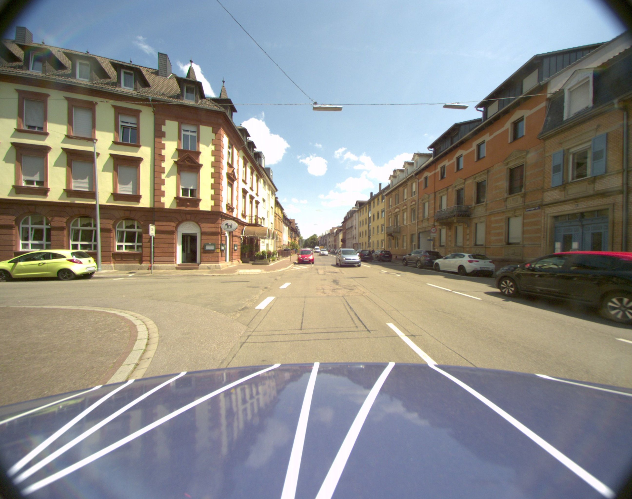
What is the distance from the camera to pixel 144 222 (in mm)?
14871

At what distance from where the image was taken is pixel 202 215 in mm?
15751

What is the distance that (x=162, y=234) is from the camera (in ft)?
49.4

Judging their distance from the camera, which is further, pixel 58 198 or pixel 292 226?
pixel 292 226

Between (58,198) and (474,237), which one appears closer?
(58,198)

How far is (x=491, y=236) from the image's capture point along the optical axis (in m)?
16.2

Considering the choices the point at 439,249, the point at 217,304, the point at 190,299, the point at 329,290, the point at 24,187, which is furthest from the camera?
the point at 439,249

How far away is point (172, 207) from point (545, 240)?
22.9 m

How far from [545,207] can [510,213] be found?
90.0 inches

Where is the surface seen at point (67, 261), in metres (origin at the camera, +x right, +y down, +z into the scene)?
(-12.27, 0.44, 10.91)

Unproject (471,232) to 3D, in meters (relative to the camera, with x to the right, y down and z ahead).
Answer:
(12.67, -1.57, 18.18)

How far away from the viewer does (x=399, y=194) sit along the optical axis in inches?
1282

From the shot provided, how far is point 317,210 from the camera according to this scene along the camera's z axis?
132 feet

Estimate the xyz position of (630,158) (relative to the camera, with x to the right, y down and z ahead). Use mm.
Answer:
(12969, -3889, 9183)

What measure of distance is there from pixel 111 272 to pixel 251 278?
31.1 feet

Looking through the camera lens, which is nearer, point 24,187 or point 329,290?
point 329,290

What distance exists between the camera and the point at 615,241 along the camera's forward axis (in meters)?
9.53

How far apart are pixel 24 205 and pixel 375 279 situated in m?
20.7

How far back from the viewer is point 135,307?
667 centimetres

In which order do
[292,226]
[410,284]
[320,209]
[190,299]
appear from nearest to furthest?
[190,299]
[410,284]
[320,209]
[292,226]

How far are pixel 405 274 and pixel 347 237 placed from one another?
63792 millimetres

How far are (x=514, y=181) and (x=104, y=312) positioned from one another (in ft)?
70.6

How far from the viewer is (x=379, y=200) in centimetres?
4164
